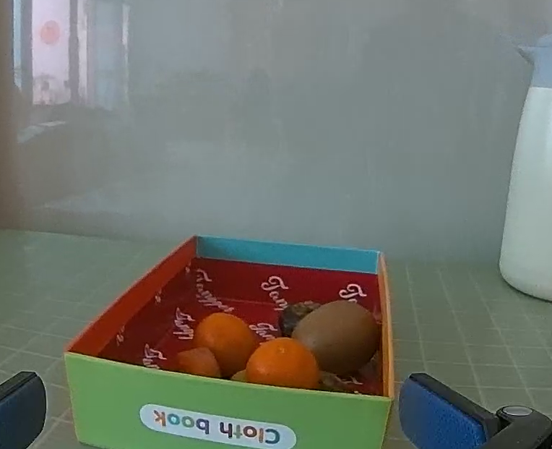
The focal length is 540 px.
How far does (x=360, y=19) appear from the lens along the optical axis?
1.982 feet

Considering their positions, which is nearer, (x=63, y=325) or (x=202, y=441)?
(x=202, y=441)

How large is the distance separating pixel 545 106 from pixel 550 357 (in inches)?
9.78

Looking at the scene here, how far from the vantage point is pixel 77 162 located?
70.5cm

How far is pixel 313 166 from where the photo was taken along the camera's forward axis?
652mm

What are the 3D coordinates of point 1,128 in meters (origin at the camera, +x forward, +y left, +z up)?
(0.716, 0.400, 0.146)

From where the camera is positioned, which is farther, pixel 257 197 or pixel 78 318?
pixel 257 197

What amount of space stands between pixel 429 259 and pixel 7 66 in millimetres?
638

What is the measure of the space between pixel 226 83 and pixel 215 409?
479mm

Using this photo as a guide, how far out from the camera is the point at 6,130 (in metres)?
0.714

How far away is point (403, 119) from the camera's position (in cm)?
62.0

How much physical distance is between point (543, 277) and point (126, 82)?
550 millimetres

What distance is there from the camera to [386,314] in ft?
1.105

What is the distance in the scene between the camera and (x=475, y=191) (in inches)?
24.48

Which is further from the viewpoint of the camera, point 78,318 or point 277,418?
point 78,318

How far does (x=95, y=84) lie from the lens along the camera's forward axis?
26.67 inches

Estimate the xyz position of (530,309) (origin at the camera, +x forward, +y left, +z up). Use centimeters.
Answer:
(49.3, -25.5, -8.1)
